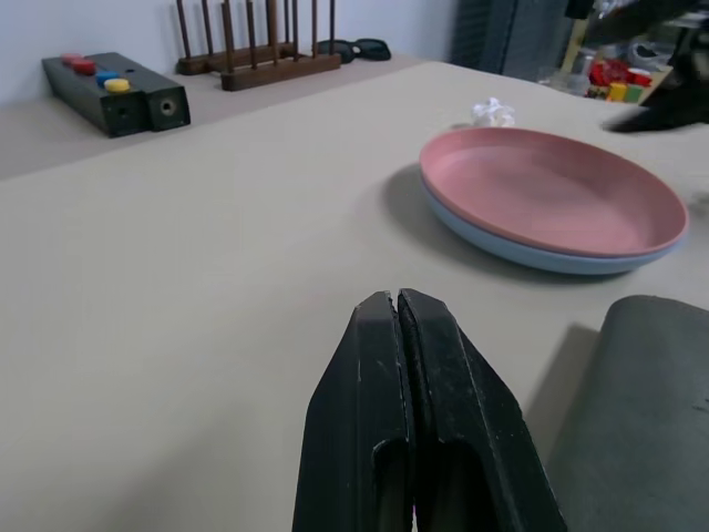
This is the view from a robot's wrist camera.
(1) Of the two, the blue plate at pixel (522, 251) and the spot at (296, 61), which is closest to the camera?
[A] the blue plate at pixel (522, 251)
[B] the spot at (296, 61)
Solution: A
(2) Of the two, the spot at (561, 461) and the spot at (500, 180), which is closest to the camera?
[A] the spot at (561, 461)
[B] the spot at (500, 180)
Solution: A
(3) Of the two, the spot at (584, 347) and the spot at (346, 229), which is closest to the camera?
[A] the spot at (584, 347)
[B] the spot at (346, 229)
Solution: A
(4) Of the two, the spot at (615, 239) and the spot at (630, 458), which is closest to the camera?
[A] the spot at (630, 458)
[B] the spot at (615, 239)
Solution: A
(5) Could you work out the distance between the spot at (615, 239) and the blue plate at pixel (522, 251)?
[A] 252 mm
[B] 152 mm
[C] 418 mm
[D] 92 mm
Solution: D
